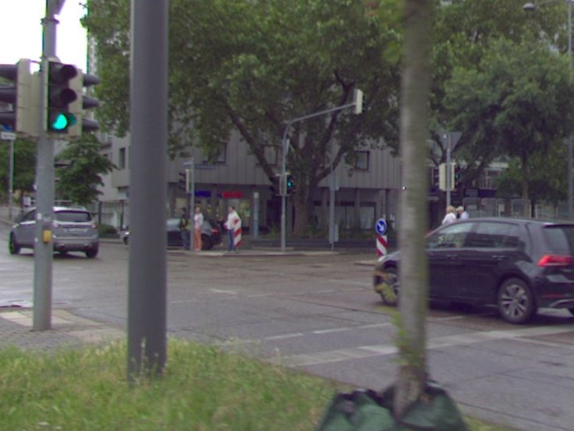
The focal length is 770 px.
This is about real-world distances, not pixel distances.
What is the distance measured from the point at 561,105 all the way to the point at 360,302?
56.3ft

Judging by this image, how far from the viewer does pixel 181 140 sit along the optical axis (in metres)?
46.1

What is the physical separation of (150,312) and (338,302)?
3109mm

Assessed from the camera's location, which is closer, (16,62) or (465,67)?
(16,62)

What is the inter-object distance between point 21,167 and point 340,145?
25.1 metres

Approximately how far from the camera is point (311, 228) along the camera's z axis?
4165 centimetres

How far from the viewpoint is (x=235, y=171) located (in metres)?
56.7

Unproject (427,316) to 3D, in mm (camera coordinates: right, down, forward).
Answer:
(2062, 1445, 11159)

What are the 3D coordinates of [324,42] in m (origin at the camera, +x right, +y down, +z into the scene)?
(1.52, -6.52, 30.02)

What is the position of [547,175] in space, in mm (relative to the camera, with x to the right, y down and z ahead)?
(18129, -2692, 51672)

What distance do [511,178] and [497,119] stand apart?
112 feet

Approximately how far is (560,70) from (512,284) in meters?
18.0

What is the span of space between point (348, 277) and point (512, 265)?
28.6 ft

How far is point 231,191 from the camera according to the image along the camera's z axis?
196 feet

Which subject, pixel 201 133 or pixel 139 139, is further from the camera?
pixel 201 133

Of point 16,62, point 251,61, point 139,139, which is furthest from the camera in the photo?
point 251,61

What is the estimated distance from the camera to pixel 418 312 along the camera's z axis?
38.4ft

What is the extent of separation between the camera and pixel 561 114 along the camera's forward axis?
87.7 ft

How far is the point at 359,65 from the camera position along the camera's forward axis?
104ft

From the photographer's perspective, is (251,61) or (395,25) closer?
(395,25)

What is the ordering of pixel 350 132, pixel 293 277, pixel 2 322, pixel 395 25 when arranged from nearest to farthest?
pixel 395 25 < pixel 2 322 < pixel 293 277 < pixel 350 132

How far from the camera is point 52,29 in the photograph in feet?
31.8

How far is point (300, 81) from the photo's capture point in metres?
34.1
